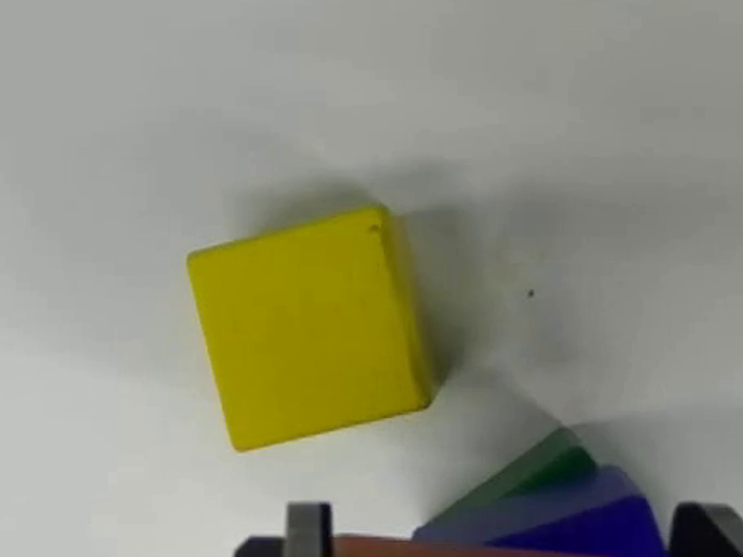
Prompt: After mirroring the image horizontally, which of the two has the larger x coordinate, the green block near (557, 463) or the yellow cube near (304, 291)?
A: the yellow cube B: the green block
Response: A

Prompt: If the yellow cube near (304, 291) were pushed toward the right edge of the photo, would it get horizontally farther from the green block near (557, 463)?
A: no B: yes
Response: A

